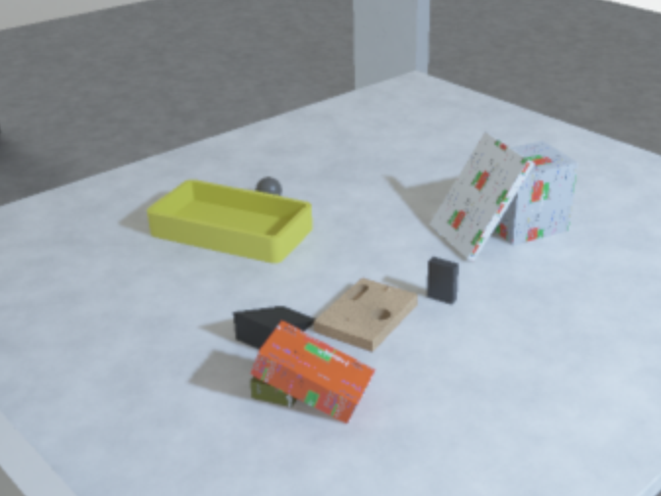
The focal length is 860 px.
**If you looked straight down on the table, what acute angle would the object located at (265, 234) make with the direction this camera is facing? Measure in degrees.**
64°

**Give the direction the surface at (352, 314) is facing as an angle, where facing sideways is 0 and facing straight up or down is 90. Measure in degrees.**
90°

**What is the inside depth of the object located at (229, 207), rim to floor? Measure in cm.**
3 centimeters

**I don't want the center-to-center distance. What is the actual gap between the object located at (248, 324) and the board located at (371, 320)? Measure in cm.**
1 centimeter

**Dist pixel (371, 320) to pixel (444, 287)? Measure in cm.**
12 centimeters

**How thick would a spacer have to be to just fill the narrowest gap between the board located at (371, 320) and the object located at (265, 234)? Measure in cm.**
14 centimeters

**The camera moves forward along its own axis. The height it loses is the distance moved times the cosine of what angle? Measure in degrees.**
60°

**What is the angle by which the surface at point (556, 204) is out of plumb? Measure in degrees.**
0°

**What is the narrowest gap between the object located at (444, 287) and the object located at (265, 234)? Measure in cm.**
22 centimeters

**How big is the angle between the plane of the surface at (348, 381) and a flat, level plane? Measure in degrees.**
21°

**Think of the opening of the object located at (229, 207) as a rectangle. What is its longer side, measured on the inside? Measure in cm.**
21 centimeters

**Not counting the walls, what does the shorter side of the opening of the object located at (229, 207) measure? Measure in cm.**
11 centimeters

